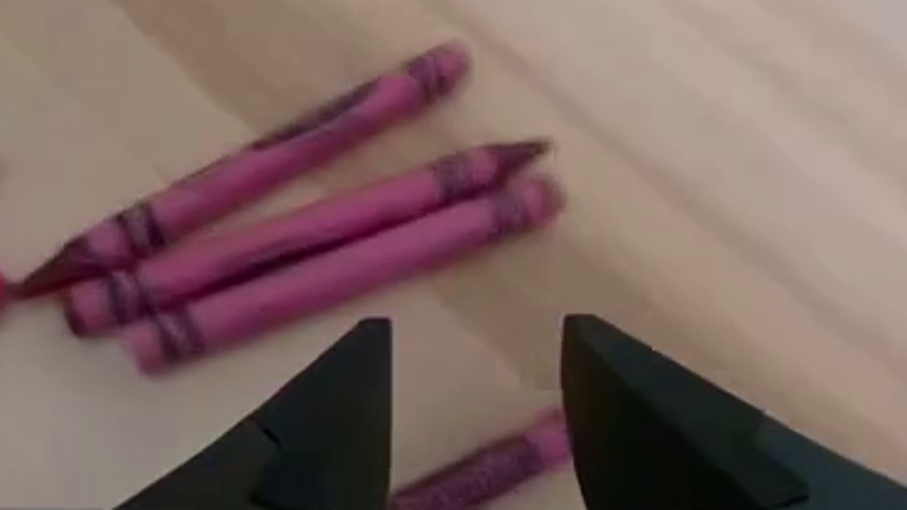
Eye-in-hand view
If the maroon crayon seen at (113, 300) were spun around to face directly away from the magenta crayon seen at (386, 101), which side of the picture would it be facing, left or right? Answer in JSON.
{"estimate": "left"}
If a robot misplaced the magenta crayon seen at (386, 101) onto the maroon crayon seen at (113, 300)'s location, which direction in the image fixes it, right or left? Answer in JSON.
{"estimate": "right"}
